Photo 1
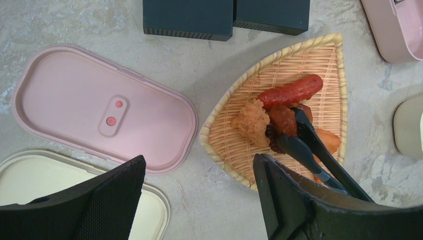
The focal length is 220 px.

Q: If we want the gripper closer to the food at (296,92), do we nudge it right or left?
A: right
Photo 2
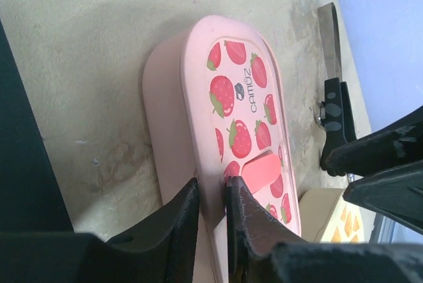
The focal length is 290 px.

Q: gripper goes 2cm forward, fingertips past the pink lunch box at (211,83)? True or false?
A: false
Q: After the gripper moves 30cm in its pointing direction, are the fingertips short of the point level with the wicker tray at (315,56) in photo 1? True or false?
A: false
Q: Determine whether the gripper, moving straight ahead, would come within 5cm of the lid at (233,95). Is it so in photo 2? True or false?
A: true
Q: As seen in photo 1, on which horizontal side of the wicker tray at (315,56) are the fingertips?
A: left
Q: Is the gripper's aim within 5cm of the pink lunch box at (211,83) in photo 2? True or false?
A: true
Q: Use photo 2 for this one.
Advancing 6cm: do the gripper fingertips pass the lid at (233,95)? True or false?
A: true
